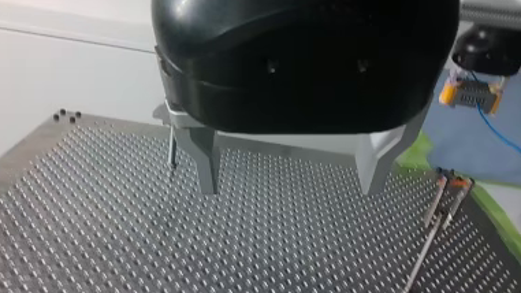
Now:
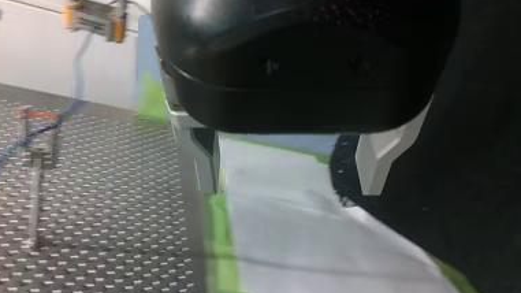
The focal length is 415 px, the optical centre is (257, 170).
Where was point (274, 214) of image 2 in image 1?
out of view
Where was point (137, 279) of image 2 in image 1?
out of view
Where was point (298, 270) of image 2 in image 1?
out of view
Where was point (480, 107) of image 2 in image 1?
out of view
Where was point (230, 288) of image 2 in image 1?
out of view
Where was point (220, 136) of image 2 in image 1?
[481, 182]
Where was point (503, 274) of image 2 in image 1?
out of view
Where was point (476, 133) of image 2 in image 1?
out of view
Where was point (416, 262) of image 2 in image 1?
out of view
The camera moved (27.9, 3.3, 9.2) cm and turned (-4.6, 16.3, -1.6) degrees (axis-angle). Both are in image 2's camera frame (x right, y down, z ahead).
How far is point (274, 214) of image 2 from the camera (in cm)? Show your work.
In image 1: out of view, so can't triangulate
Depth by eye ≈ 68.8 cm
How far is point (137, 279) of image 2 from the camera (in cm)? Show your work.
In image 1: out of view, so can't triangulate
Depth by eye ≈ 46.9 cm
